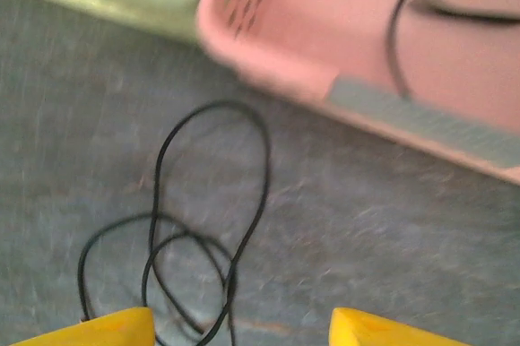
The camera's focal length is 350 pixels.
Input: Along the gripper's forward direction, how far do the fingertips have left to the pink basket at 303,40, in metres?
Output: 0.17 m or so.
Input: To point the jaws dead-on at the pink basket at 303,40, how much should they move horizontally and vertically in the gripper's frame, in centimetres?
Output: Move the gripper 4 cm to the right and 6 cm up.
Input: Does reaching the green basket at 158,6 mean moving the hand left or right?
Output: It's left for the green basket at 158,6.
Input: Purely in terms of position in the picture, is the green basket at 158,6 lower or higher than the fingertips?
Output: The green basket at 158,6 is higher in the picture.
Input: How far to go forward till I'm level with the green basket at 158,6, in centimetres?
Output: 10 cm.
